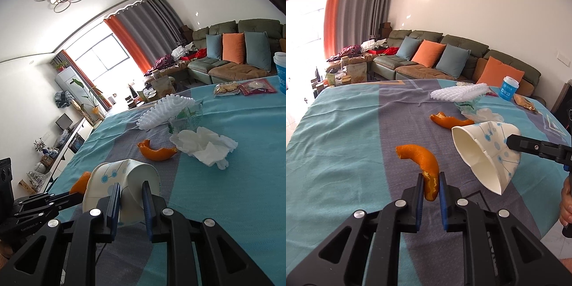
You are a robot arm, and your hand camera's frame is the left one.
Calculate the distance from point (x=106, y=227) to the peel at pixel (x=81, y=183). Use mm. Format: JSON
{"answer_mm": 133}

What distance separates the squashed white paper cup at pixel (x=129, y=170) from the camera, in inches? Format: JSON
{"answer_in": 4.7}

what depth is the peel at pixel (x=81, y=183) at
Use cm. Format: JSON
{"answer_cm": 17.8}

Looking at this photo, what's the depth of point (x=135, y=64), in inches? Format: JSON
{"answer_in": 130.0}

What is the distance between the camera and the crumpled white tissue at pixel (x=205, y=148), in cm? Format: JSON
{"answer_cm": 14.3}

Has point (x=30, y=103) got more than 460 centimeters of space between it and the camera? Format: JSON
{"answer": false}

